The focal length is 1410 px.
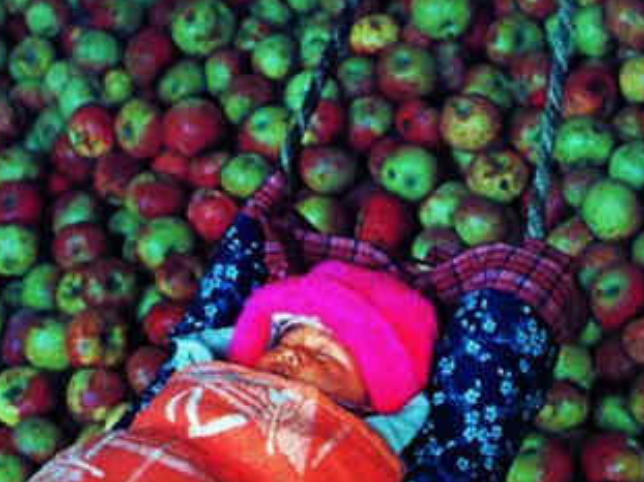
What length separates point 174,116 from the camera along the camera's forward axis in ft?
14.5

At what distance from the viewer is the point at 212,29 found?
15.1 ft

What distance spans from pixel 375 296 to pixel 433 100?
4.63 feet

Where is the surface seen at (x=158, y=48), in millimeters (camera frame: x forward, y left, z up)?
(4624, 522, 619)

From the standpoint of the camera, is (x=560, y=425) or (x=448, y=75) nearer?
(x=560, y=425)

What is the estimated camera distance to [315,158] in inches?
166

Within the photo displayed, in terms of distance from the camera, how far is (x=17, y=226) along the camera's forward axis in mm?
4438

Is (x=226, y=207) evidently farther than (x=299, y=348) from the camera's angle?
Yes

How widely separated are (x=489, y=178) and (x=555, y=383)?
675 mm

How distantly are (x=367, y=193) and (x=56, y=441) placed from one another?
1.13 meters

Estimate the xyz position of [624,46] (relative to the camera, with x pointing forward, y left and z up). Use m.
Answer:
(4.10, -0.89, 0.57)

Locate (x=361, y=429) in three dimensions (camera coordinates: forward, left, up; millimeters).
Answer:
(2602, -73, -349)

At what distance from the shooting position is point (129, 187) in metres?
4.42

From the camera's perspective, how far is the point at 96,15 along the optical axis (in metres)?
4.84

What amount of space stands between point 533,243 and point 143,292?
151cm

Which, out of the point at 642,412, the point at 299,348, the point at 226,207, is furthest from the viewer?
the point at 226,207

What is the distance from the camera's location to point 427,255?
148 inches

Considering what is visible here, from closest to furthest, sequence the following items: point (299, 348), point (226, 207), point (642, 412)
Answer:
point (299, 348) < point (642, 412) < point (226, 207)

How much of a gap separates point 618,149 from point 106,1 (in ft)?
6.21

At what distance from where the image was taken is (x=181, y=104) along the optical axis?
4445 millimetres

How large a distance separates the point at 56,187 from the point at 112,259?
49 cm

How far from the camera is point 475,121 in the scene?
403 cm
